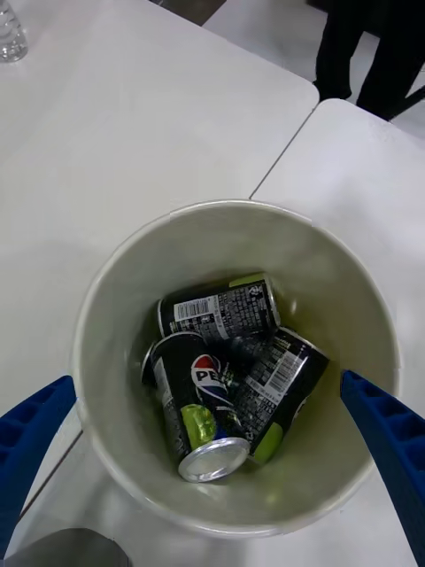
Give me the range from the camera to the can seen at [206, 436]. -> 0.23m
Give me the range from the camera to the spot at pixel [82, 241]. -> 0.48m
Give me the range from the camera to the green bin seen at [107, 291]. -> 0.24m
